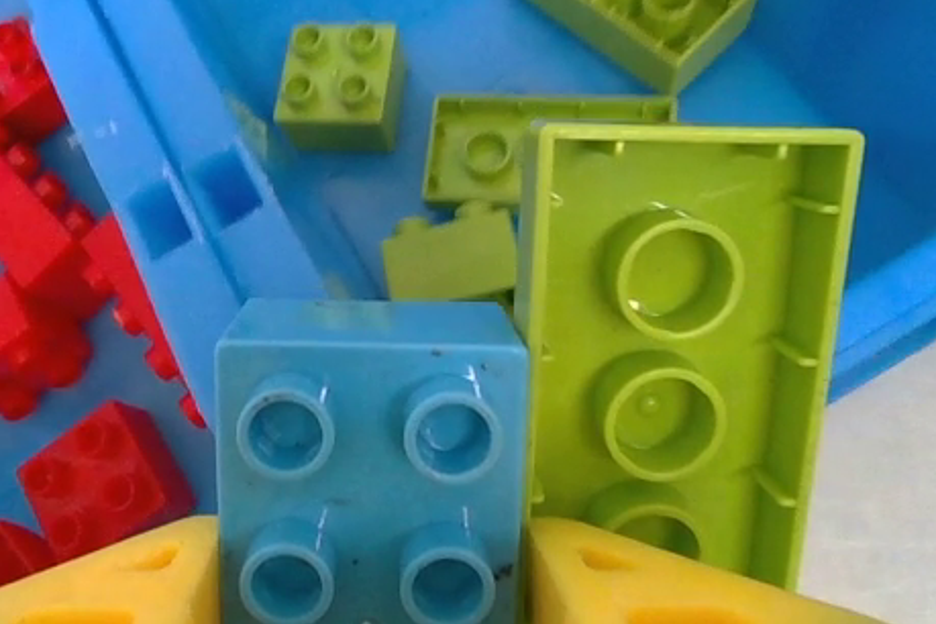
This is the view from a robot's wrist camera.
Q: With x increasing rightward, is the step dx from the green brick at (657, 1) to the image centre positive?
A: no
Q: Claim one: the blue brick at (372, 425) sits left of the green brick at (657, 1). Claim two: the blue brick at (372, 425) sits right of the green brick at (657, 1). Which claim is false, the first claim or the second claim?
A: the second claim
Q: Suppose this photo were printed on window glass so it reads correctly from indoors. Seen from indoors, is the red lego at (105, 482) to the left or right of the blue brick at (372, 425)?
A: left
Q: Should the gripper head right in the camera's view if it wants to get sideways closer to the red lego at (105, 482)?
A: no
